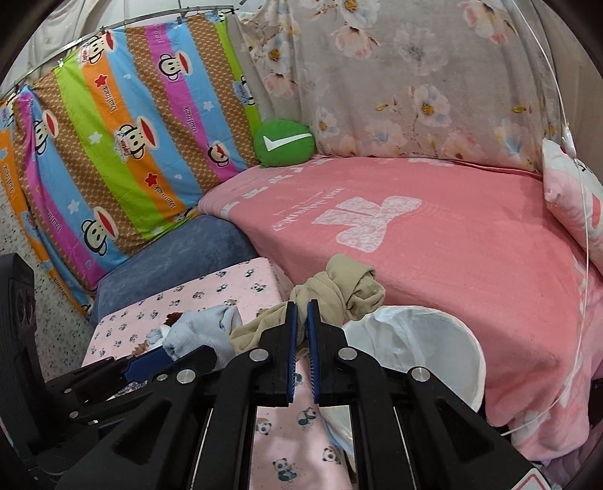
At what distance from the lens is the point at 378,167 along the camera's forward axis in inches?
33.94

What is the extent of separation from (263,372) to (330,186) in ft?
2.599

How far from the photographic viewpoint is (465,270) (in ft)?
1.117

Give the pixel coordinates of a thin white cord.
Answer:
(586, 245)

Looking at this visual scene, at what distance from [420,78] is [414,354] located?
876 millimetres

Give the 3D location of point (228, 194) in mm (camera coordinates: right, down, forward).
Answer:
(-355, -281, 1047)

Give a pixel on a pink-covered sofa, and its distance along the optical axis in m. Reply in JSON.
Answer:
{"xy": [433, 241], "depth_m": 0.425}

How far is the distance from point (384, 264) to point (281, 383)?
15.16 inches

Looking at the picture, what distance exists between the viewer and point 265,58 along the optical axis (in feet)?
2.971

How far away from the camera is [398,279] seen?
38.4 centimetres

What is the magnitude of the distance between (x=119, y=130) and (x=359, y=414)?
117.9cm

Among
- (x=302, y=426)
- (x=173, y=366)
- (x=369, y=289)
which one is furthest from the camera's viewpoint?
(x=302, y=426)

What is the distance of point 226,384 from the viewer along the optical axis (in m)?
0.062

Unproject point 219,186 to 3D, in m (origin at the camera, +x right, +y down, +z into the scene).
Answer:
(-0.447, -0.360, 1.155)

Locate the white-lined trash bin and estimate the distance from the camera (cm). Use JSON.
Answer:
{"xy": [433, 339], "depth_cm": 34.6}

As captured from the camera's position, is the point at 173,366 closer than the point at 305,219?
Yes

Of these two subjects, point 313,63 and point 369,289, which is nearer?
point 369,289

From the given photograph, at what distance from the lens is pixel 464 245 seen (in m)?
0.387

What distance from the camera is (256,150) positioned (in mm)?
1243

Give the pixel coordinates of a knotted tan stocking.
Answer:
[339, 290]

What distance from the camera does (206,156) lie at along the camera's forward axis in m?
1.047
